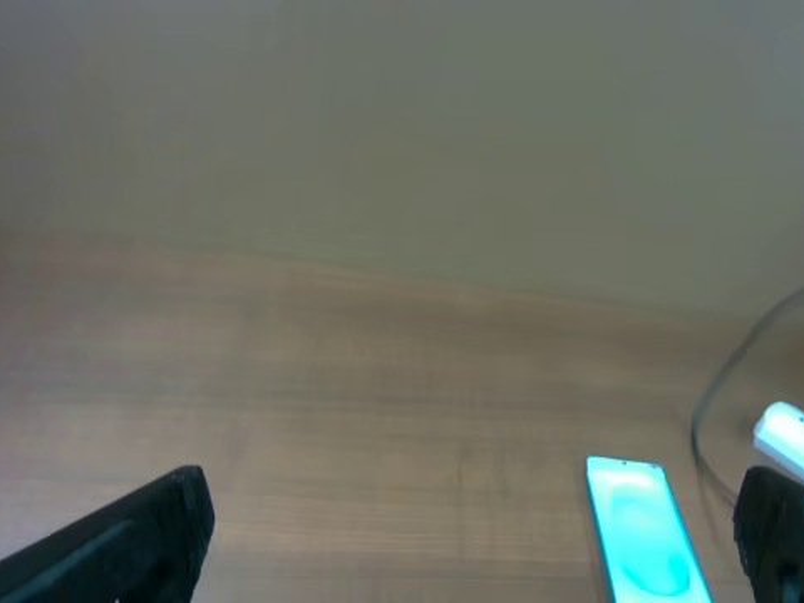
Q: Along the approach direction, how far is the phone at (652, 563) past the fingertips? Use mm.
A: approximately 185 mm
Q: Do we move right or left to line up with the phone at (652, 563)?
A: right
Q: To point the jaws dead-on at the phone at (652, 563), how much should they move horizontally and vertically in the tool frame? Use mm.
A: 119 mm to the right and 253 mm down
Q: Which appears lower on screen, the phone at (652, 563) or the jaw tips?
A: the phone at (652, 563)
